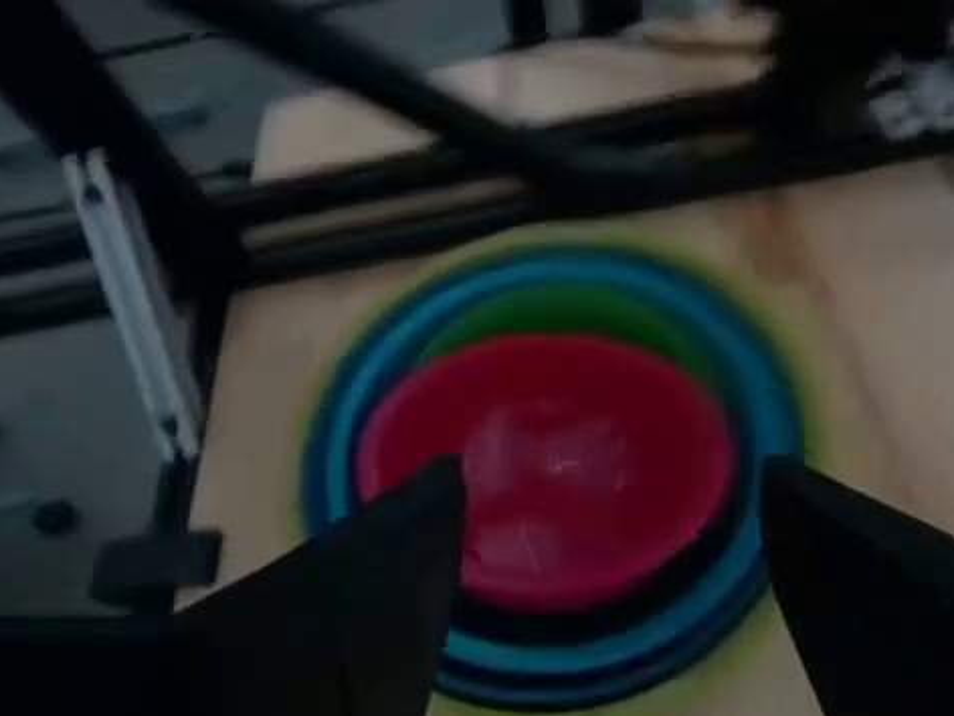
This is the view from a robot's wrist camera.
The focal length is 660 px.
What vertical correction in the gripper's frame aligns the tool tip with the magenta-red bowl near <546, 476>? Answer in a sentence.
The up/down move of the end effector in its own frame that lines it up with the magenta-red bowl near <546, 476> is 5.7 centimeters down.
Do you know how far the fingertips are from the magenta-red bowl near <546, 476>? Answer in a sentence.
The Euclidean distance from the gripper fingertips to the magenta-red bowl near <546, 476> is 11.5 centimeters.
